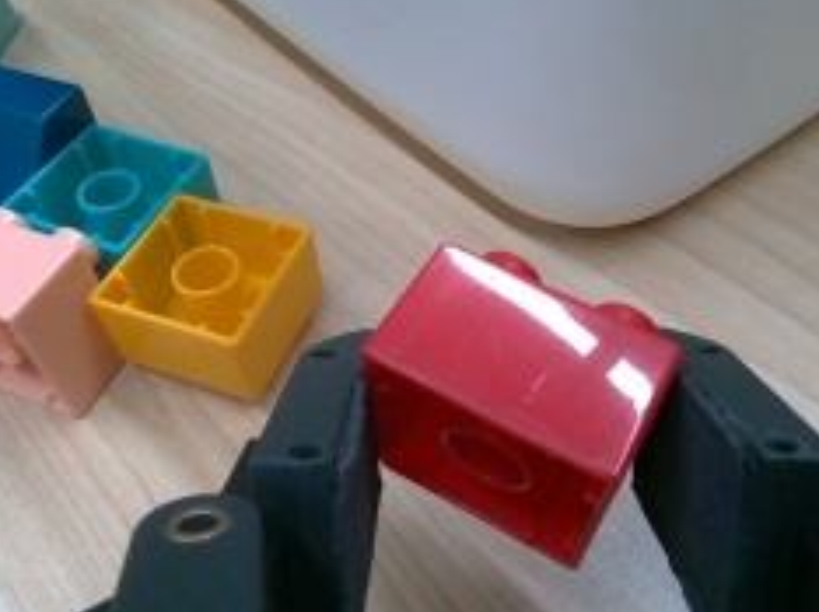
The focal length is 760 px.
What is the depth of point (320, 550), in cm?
7.1
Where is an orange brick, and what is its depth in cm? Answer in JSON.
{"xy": [208, 292], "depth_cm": 14.2}
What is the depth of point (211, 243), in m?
0.161
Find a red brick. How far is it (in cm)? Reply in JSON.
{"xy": [519, 396], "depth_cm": 8.1}
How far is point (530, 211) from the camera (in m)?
0.173
